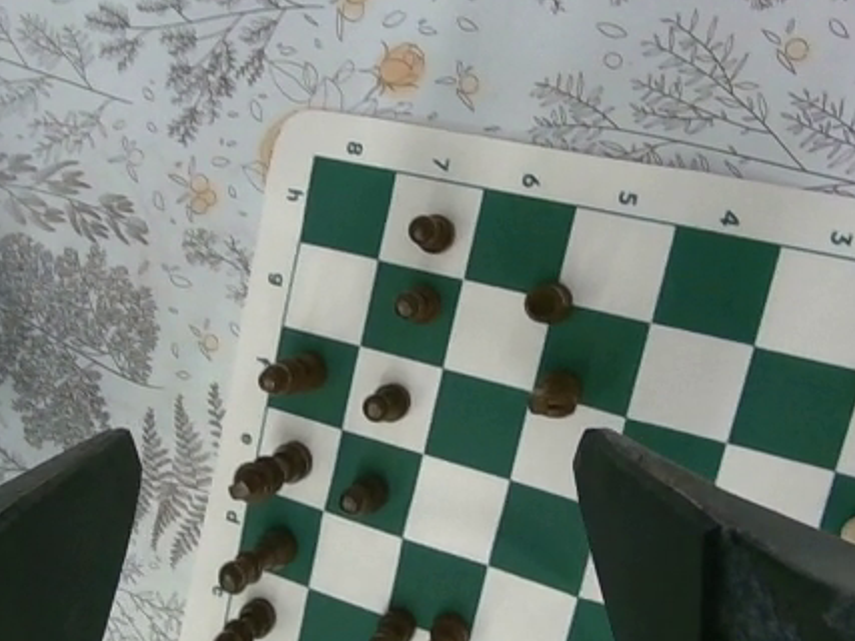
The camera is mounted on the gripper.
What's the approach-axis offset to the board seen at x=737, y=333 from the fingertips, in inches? 4.2
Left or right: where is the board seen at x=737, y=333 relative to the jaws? right
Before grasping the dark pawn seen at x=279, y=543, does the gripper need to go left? yes
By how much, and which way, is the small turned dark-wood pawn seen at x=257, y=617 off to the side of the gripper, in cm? left 4.4
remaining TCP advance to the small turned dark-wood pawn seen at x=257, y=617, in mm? 53
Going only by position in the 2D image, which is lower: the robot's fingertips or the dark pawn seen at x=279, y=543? the dark pawn seen at x=279, y=543
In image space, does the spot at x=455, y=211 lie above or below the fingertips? above
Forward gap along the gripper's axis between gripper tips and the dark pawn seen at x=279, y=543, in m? 0.075
